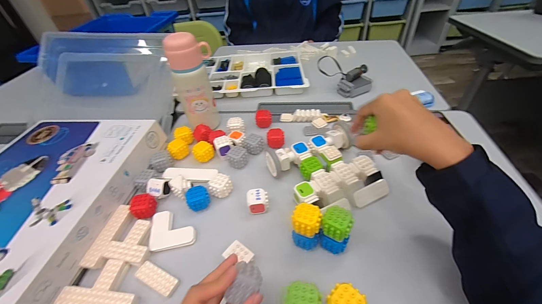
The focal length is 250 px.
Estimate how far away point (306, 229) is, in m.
0.333
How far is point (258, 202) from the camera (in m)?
0.396
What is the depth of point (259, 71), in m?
0.746
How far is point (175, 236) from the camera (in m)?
0.391
